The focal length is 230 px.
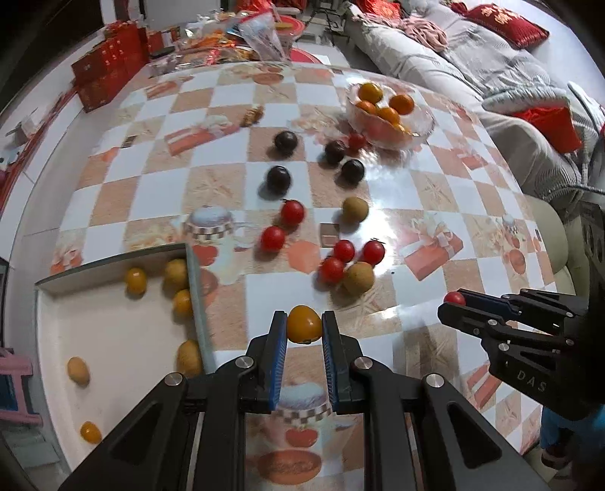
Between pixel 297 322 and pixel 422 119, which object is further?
pixel 422 119

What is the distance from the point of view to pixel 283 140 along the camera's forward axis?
232 mm

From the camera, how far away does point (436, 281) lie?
0.702 ft

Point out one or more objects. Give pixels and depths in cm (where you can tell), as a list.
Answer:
- yellow cherry tomato (303, 324): 11.4 cm
- white box (114, 340): 14.8 cm
- grey sofa (473, 76)

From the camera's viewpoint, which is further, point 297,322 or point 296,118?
point 296,118

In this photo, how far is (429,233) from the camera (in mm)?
235

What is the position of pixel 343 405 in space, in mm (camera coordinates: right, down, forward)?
(13, 49, 66)

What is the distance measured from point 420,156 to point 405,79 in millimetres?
1141

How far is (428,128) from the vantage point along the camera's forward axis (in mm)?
248

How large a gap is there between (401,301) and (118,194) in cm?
33.2

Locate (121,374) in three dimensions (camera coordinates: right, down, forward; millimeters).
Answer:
(-161, 102, 138)

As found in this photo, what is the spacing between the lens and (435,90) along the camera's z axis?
758 millimetres

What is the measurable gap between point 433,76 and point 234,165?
3.885 ft

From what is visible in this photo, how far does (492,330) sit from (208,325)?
0.678 feet

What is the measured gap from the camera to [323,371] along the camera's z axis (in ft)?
0.56

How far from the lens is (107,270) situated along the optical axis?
0.505 feet

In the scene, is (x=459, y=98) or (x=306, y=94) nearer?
(x=306, y=94)

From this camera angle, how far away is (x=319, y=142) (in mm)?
262
